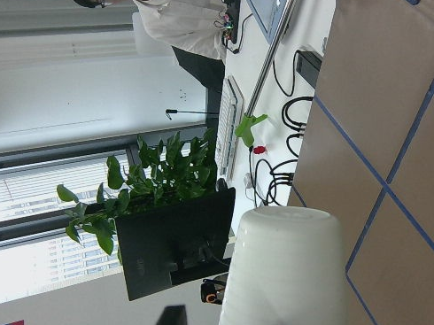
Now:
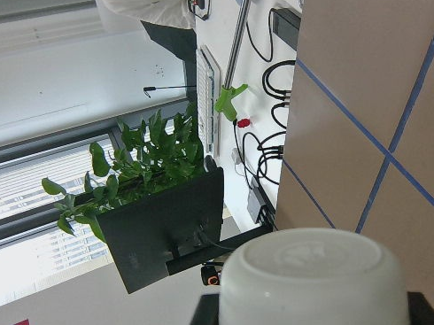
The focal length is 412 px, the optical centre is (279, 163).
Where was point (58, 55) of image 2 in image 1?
[90, 70]
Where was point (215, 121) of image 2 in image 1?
[232, 146]
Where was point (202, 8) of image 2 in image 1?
[234, 43]
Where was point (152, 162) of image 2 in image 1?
[165, 181]
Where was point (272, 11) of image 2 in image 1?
[297, 52]
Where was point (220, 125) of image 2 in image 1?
[236, 150]
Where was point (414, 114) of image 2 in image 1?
[410, 152]
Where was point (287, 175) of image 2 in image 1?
[294, 200]
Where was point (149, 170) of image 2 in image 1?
[160, 188]
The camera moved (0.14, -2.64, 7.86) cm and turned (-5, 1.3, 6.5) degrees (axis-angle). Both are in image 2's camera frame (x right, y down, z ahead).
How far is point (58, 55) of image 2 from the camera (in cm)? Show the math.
Same point in image 1: (90, 70)
Lens distortion: small
Corrected for the turn = (90, 70) rotated by (5, -1.3, -6.5) degrees = (63, 54)
Disparity in x = 63 - 58 = 5 px, too small to triangulate
Depth ~ 331.7 cm
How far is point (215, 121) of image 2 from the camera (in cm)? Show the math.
Same point in image 1: (232, 146)
Lens distortion: small
Corrected for the turn = (232, 146) rotated by (5, -1.3, -6.5) degrees = (218, 116)
Disparity in y = 116 - 121 = -5 px, too small to triangulate
Depth ~ 140.4 cm
